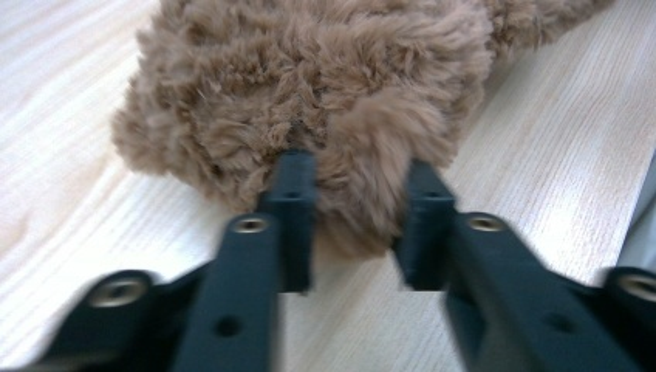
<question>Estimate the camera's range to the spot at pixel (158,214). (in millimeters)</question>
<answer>roughly 180 millimeters</answer>
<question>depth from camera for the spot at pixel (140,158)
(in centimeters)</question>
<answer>roughly 12.7 centimeters</answer>
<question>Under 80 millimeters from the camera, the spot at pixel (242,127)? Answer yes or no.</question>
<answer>no</answer>
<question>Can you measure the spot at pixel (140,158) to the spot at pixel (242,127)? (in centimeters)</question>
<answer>roughly 4.8 centimeters</answer>
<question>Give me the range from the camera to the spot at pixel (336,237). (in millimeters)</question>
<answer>roughly 101 millimeters</answer>
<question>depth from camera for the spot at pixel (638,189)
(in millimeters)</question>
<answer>roughly 166 millimeters</answer>
